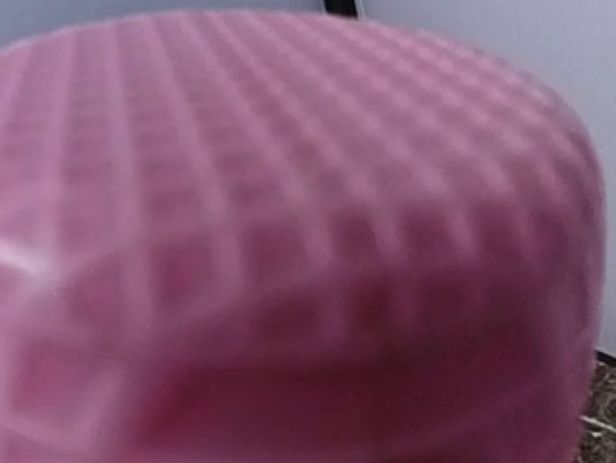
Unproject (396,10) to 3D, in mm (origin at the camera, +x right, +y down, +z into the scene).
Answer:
(112, -268, 767)

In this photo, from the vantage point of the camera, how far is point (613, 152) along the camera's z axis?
588mm

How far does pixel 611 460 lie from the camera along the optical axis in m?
0.521

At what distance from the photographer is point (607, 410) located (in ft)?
1.900

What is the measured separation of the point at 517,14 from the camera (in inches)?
24.44

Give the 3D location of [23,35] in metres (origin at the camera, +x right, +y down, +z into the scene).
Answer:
(-0.298, -0.207, 0.626)

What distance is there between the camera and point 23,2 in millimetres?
616

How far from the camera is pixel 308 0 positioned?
81.6 centimetres

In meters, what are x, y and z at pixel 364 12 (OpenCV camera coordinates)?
(0.076, -0.281, 0.815)

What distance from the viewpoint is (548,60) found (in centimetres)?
61.1

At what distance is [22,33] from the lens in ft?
2.049

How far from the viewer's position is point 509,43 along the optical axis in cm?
64.4
